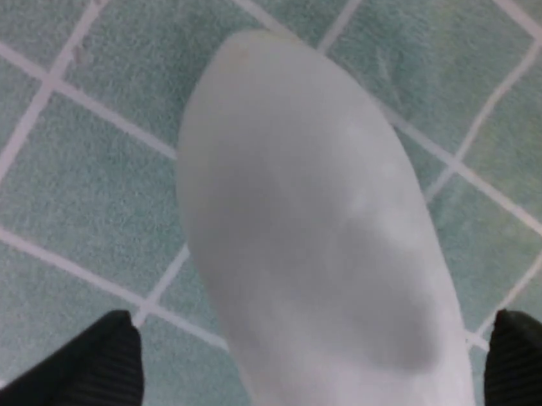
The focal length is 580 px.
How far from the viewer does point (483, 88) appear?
0.156 m

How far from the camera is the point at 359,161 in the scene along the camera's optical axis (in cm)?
12.4

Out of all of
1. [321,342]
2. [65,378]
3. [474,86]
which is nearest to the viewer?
[65,378]

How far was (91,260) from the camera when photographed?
155 millimetres

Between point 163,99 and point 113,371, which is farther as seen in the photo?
point 163,99

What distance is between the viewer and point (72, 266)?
15.5 cm

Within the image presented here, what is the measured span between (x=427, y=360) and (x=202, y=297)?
0.213 feet

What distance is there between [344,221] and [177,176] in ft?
0.147

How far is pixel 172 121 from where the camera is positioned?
146 millimetres

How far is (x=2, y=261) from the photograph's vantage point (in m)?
0.152

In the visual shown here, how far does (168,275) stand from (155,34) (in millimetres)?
63

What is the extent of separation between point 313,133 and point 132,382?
0.203ft

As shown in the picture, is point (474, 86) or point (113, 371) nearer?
point (113, 371)

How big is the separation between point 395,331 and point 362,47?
71 millimetres

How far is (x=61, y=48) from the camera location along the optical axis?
13.6 centimetres

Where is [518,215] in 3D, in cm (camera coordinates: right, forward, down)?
(7.5, 17.2, 0.4)

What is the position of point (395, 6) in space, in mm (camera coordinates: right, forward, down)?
(31, 144, -49)

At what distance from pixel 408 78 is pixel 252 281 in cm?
6.7

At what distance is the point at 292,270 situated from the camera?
0.130 m

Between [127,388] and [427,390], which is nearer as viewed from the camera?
[127,388]

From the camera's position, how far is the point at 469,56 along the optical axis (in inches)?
5.99

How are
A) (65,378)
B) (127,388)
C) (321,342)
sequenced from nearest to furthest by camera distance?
(65,378) < (127,388) < (321,342)

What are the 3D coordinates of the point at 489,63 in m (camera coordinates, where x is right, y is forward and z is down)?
(0.059, 0.154, -0.038)
